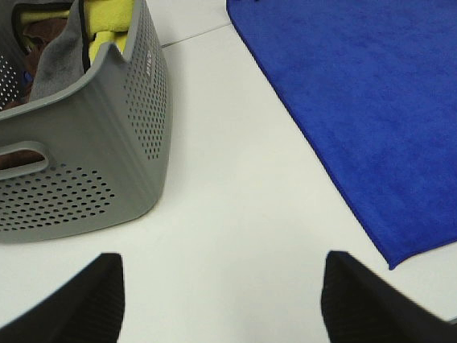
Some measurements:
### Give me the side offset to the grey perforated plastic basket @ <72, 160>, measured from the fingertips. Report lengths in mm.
It comes to 134 mm to the left.

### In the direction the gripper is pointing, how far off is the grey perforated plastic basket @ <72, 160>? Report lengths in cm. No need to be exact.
Approximately 25 cm.

